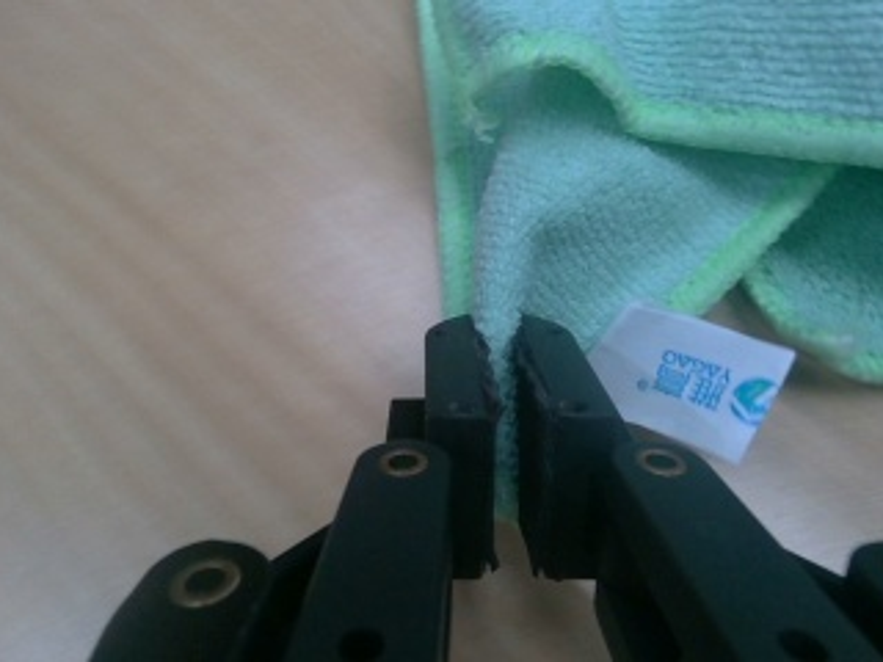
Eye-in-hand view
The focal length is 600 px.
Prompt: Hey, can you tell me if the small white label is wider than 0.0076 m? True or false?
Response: True.

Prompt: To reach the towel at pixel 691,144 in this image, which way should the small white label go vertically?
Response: Up.

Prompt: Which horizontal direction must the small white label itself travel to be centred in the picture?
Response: Left.

